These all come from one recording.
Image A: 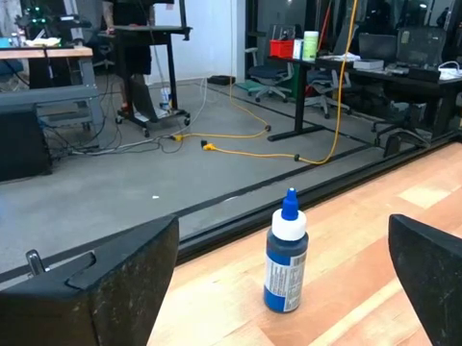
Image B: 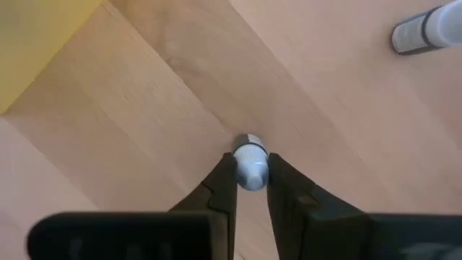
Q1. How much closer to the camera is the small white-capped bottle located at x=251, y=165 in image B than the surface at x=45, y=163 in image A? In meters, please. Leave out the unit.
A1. 2.24

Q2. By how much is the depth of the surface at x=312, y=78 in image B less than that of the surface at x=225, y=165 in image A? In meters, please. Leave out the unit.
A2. 2.31

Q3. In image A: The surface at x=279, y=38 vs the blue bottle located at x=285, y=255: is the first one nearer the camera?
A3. no

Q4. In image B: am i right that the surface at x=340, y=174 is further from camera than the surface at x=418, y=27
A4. yes

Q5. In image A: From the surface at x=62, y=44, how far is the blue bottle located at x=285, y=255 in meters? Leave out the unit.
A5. 2.79

